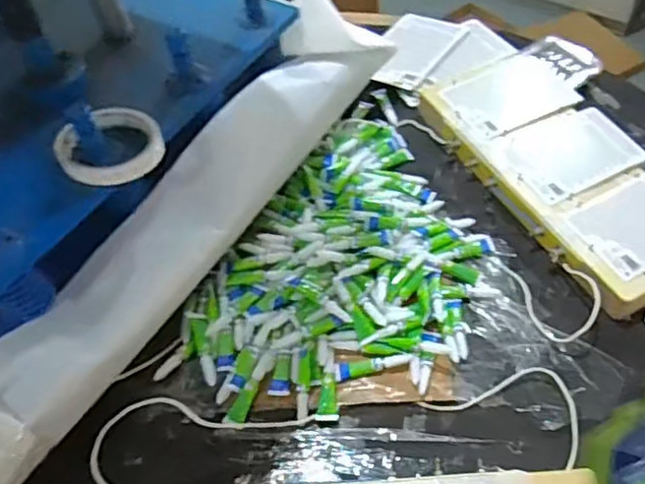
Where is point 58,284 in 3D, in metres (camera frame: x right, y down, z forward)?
(-0.237, 0.047, 0.634)

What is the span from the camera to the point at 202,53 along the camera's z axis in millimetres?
753

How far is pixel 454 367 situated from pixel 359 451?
5.29 inches

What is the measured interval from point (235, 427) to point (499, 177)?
17.14 inches

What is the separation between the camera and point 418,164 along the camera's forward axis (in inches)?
33.11

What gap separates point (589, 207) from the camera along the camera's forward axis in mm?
721

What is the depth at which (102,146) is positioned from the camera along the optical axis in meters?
0.654

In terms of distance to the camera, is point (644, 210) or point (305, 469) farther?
point (644, 210)

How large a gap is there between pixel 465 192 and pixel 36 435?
542 mm

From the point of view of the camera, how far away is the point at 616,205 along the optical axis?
0.720 metres

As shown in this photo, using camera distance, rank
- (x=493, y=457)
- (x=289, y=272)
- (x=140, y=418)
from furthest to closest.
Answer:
(x=289, y=272) → (x=140, y=418) → (x=493, y=457)

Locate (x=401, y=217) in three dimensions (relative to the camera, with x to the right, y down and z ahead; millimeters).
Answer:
(99, -25, 751)

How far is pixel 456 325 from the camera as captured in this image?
0.666m

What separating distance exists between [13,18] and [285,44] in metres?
0.287

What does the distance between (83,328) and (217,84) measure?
12.05 inches

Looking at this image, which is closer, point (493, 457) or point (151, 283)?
point (493, 457)

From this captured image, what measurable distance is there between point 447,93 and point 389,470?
20.90 inches

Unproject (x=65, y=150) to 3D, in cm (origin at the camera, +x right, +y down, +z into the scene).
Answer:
(-22.7, -7.6, 65.0)

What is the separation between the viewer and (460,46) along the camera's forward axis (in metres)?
0.975

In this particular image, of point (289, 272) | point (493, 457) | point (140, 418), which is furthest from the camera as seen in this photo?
point (289, 272)

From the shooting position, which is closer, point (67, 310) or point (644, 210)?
point (67, 310)

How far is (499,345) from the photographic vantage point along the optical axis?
650mm

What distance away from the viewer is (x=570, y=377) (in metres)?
0.618
